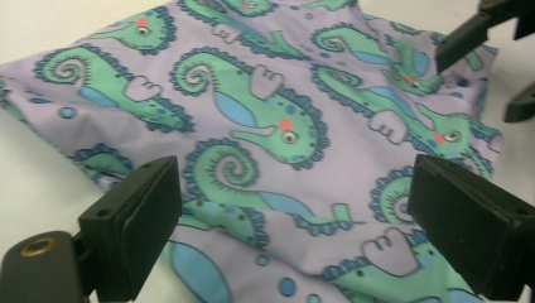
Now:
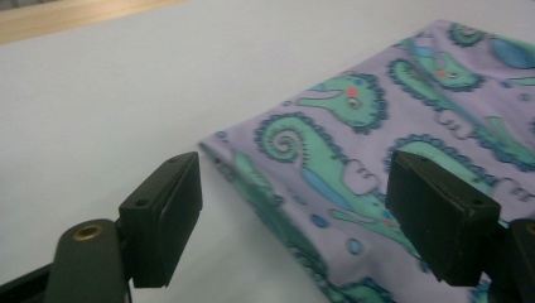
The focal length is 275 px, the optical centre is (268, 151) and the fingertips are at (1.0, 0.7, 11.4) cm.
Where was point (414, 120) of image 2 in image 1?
[197, 37]
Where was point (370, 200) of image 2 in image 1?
[148, 103]
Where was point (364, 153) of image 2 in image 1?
[150, 70]
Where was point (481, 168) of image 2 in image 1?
[243, 62]
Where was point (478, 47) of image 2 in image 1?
out of view
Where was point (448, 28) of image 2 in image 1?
out of view
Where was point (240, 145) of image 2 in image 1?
[15, 75]
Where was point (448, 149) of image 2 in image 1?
[221, 54]
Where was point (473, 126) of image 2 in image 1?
[241, 32]
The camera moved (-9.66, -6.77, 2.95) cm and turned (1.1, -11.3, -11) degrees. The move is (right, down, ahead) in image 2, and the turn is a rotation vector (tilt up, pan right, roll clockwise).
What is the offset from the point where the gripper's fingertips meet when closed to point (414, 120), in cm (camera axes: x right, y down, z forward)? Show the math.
Match in image 1: (197, 37)
Lens distortion: small
Without the rotation = (197, 37) rotated by (-1.1, 11.3, 11) degrees = (274, 40)
Parallax in x = 274 - 414 = -140 px
Pixels from centre = 274 - 268 = 6 px
Depth = (focal length * move right - pixels from centre * move ahead) / parallax = (275 * (-9.66) - 6 * 2.95) / (-140) = (-2656.5 - 17.7) / (-140) = -2674.2 / (-140) = 19.1 cm
Right of the camera ≈ 10.3 cm
Down from the camera ≈ -2.2 cm
From the fingertips = (right, down, depth) - fingertips = (10.3, -2.2, 19.1) - (1.0, 0.7, 11.4) = (9.3, -2.9, 7.7) cm
Between the fingers? no
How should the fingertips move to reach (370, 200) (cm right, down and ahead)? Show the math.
Match in image 1: (148, 103)
Lens distortion: small
Without the rotation = (148, 103) rotated by (-1.1, 11.3, 11) degrees = (218, 95)
Parallax in x = 218 - 370 = -152 px
Pixels from centre = 218 - 268 = -50 px
Depth = (focal length * move right - pixels from centre * move ahead) / parallax = (275 * (-9.66) - (-50) * 2.95) / (-152) = (-2656.5 - (-147.5)) / (-152) = -2509 / (-152) = 16.5 cm
Right of the camera = (x - centre x) * depth / focal length = (370 - 268) * 16.5 / 275 = 6.1 cm
Down from the camera = (y - centre y) * depth / focal length = (200 - 151) * 16.5 / 275 = 2.9 cm
From the fingertips = (right, down, depth) - fingertips = (6.1, 2.9, 16.5) - (1.0, 0.7, 11.4) = (5.1, 2.2, 5.1) cm
Between the fingers? no
